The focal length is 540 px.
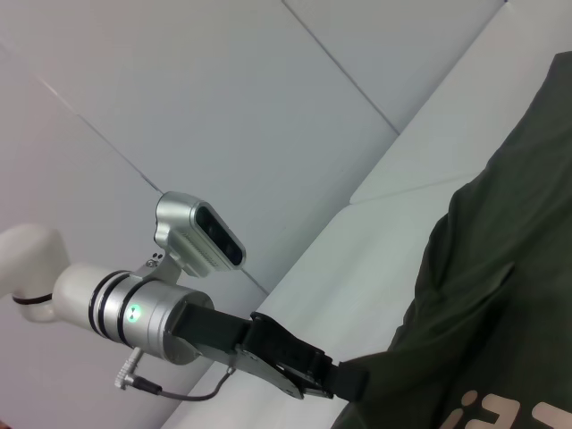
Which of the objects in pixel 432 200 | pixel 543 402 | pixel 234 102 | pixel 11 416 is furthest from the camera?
pixel 234 102

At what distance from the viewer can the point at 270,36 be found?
1020 mm

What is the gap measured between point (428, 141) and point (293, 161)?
0.855 ft

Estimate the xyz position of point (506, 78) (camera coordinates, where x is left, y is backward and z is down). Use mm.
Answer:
(-331, -841, -214)

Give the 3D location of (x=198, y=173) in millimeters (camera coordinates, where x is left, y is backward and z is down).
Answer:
(166, -971, -78)

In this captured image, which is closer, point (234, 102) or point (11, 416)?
point (11, 416)

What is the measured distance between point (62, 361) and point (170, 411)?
0.638ft

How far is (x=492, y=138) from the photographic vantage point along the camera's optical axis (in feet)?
2.332

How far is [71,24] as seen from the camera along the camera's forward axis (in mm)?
891

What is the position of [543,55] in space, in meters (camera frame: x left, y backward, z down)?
(-0.363, -0.786, -0.232)

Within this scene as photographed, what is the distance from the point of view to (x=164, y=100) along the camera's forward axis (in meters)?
0.949

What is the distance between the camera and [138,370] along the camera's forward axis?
0.921m

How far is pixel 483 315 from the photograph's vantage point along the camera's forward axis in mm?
427

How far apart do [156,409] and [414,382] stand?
635 millimetres

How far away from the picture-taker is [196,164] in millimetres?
969

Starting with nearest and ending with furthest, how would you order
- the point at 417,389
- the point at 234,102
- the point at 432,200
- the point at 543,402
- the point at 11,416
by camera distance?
the point at 543,402 → the point at 417,389 → the point at 432,200 → the point at 11,416 → the point at 234,102

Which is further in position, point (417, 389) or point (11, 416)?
point (11, 416)

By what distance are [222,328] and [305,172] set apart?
66.1 centimetres

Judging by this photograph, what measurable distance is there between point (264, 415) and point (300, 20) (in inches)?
29.17

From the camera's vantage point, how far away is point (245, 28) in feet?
3.289

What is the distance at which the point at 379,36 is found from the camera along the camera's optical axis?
3.621 ft

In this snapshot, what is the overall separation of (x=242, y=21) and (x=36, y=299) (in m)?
0.670
